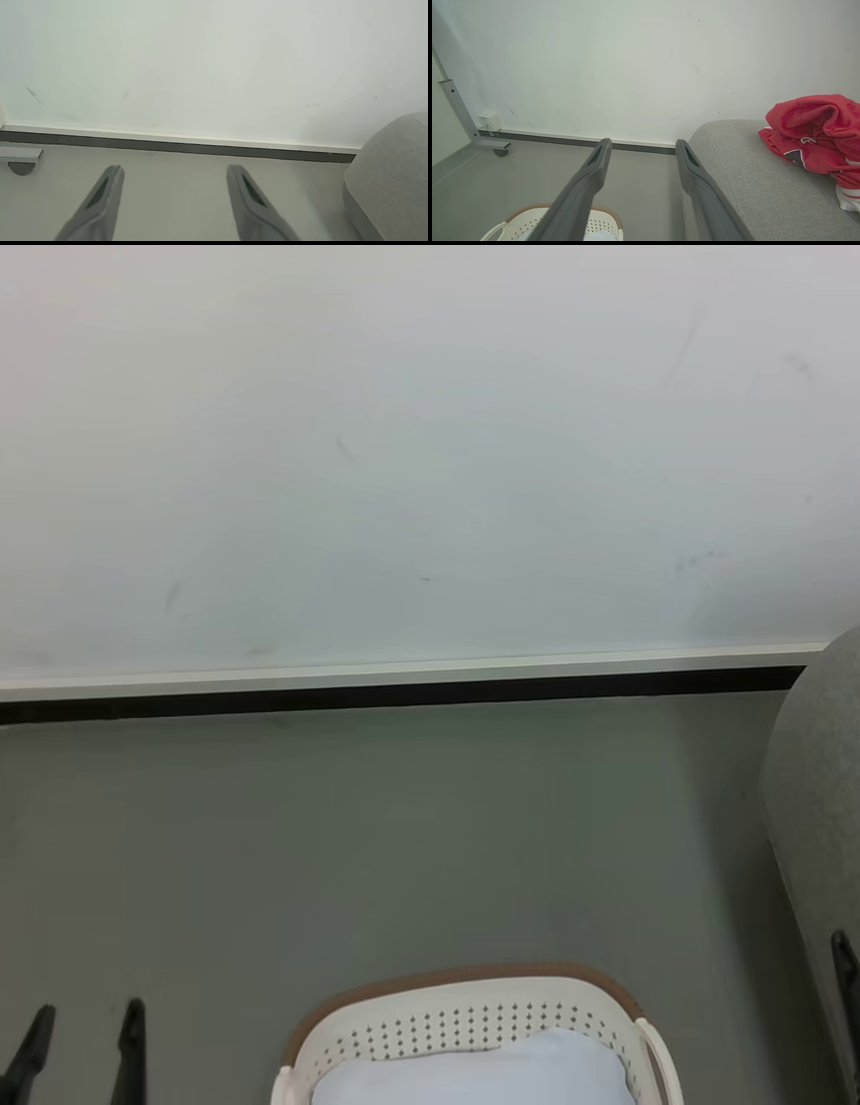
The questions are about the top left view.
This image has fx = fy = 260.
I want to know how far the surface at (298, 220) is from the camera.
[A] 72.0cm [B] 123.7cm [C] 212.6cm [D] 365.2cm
A
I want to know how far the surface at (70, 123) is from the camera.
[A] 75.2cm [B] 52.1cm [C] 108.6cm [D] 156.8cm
A
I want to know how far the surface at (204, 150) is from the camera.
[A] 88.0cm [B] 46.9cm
A
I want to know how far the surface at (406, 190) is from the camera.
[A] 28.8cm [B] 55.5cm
B
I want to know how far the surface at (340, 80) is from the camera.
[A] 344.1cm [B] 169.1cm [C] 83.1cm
C
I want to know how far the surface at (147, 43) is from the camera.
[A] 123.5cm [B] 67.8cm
B
